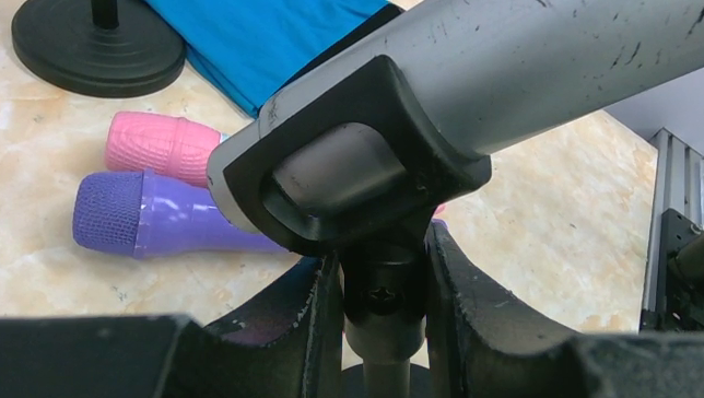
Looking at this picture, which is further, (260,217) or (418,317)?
(418,317)

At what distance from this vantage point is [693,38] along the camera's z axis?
73 millimetres

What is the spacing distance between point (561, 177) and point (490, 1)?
1.511 feet

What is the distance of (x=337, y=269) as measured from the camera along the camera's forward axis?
0.112 meters

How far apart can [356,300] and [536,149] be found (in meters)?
0.447

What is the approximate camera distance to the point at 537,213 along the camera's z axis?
1.448 feet

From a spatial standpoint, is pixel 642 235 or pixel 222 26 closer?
pixel 222 26

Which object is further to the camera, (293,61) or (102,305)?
(293,61)

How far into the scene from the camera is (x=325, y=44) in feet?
1.461

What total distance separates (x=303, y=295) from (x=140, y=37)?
13.39 inches

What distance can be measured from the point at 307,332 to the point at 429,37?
0.179 ft

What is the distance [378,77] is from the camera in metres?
0.081

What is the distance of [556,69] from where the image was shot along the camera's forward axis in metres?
0.078

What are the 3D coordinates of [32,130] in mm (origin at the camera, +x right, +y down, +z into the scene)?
(-199, -43, 305)

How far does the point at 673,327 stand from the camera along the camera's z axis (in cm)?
39.6

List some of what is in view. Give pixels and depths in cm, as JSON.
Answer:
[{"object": "pink microphone", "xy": [162, 144], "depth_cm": 28.4}]

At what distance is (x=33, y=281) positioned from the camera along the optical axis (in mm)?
255

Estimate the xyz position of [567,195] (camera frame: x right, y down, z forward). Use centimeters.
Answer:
(22.6, -0.4, 47.9)
